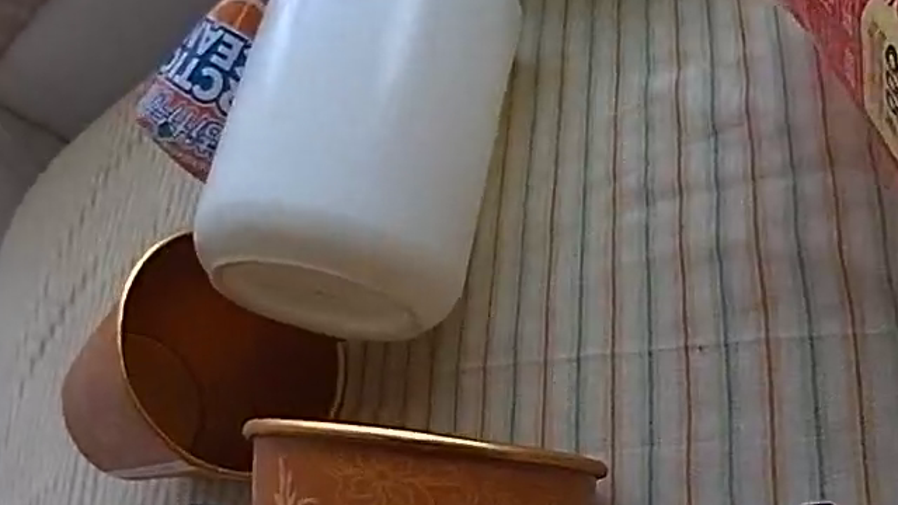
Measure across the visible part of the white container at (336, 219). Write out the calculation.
Real size ~ 6.7 cm
Opposite edges: (234, 99), (492, 156)
Size in the image = sqrt((492 - 234)**2 + (156 - 99)**2) = 264 px
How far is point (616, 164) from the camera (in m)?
0.21
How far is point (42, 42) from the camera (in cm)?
59.4
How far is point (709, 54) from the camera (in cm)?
21.1
